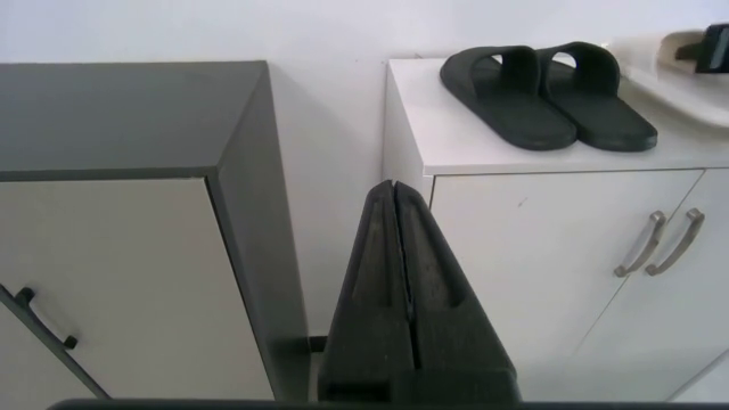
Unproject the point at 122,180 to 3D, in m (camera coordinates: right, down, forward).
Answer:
(-0.229, -0.028, 0.350)

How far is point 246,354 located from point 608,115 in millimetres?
556

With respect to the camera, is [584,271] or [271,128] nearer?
[584,271]

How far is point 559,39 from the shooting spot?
597 millimetres

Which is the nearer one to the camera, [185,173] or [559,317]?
[185,173]

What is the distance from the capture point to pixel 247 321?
0.487 meters

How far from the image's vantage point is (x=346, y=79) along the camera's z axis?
62.9 centimetres

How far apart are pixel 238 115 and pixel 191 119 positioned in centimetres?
5.3

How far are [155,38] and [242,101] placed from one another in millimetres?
233

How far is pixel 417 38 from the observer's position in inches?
23.28

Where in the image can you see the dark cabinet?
[113,114]

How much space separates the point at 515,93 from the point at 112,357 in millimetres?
645

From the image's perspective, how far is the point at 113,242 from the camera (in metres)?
0.389

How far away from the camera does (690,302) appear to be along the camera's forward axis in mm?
523

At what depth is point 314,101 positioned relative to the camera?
651 millimetres

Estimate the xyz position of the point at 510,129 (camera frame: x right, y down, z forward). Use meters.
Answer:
(0.155, -0.085, 0.391)

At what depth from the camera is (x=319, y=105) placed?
656 mm

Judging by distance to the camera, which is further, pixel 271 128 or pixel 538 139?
pixel 271 128
